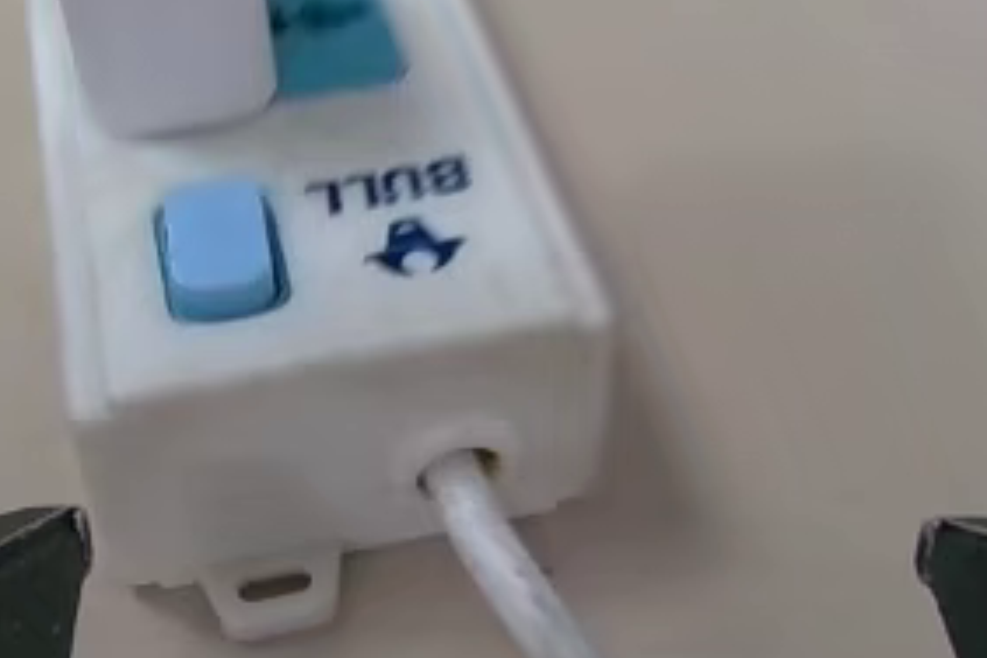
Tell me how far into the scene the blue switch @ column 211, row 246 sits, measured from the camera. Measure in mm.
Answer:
It's 138 mm away.
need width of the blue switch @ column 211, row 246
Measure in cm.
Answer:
That'd be about 1.2 cm.
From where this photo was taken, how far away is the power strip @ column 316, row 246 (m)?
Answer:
It's 0.142 m away.
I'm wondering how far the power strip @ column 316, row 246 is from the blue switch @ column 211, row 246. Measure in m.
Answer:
About 0.011 m apart.
